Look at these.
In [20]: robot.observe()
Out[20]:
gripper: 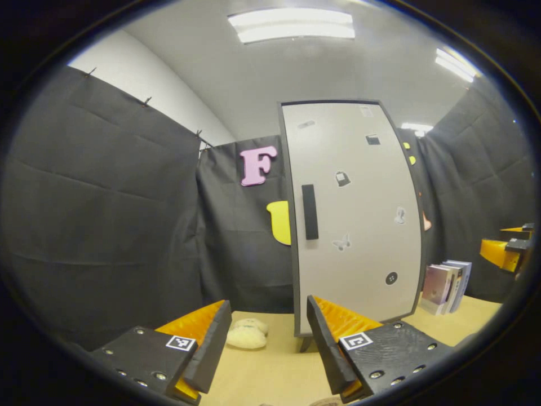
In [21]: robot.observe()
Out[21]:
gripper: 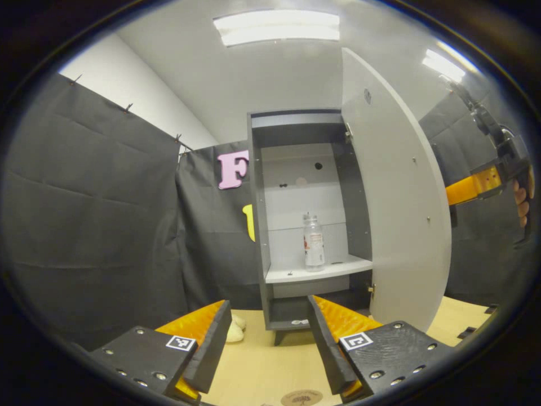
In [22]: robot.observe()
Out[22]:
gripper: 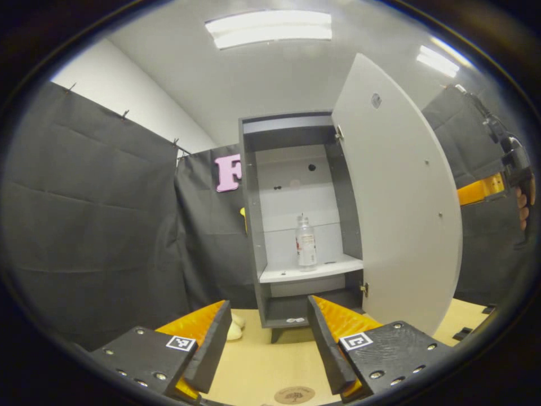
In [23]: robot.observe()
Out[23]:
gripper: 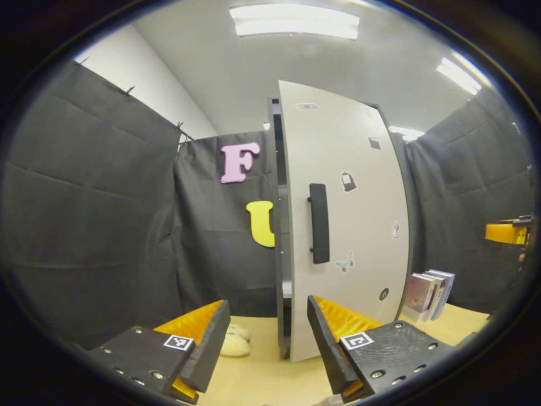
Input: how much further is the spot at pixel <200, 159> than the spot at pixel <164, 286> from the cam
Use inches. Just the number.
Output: 4.3
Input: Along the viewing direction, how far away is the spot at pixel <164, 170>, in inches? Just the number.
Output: 10.1
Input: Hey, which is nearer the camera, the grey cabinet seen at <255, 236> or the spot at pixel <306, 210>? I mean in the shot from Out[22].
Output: grey cabinet seen at <255, 236>
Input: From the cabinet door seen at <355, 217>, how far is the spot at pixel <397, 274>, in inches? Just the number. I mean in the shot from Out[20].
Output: 9.3
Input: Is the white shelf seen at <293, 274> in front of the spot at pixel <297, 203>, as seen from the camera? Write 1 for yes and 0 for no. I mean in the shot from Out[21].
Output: 1
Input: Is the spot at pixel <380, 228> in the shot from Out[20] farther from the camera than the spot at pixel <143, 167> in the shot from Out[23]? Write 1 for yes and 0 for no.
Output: 1
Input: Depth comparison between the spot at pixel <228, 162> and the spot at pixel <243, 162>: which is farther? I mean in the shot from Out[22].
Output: spot at pixel <228, 162>
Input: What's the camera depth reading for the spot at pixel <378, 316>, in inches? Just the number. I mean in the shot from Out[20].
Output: 14.0
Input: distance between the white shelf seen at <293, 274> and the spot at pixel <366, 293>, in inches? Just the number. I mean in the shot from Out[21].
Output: 3.5
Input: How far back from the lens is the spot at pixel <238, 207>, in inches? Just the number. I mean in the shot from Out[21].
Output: 14.6
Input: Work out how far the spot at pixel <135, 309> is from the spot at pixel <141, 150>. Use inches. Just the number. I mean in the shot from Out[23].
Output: 9.9
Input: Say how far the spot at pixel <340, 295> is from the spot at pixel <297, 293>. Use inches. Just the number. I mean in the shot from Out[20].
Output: 4.7
